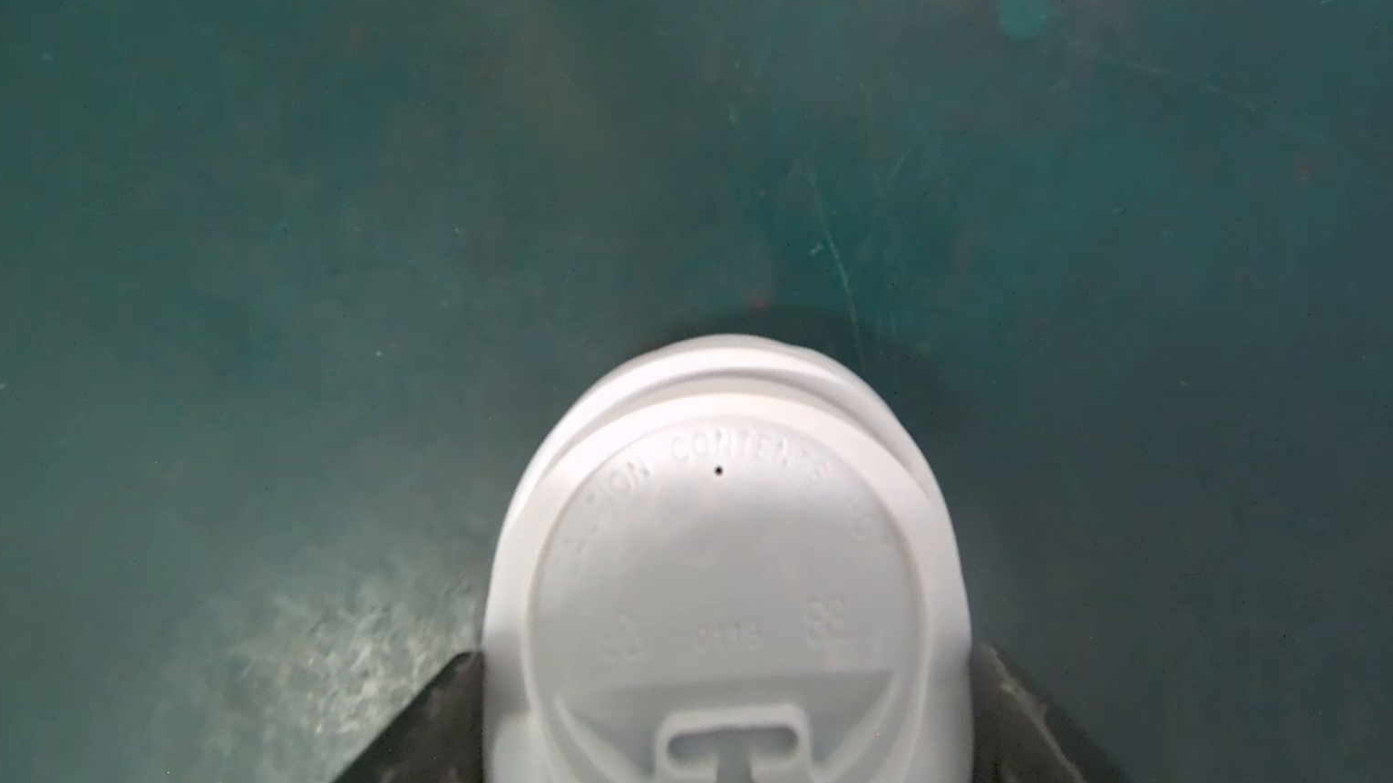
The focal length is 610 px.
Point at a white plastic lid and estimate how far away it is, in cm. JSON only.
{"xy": [725, 635], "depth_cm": 9.2}
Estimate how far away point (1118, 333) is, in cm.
12.8
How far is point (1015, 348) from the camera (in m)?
0.127
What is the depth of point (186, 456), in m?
0.121
